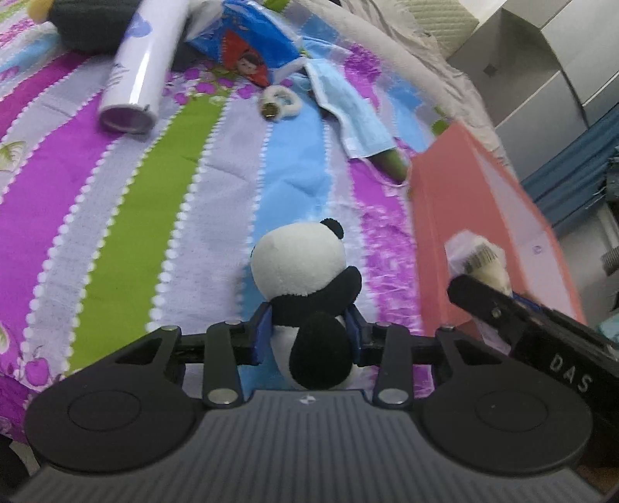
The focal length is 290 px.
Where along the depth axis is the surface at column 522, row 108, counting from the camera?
Approx. 144.0 cm.
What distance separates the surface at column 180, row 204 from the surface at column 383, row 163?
Approx. 29.0 cm.
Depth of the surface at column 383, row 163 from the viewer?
Approx. 39.4 cm.
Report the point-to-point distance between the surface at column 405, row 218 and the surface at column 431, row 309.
Approx. 12.9 cm.
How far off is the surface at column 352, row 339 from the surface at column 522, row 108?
Approx. 220.3 cm.
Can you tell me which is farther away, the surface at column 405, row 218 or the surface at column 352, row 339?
The surface at column 405, row 218.
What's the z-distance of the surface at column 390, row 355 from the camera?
Approx. 8.1 cm.
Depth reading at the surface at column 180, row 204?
Approx. 20.8 cm.
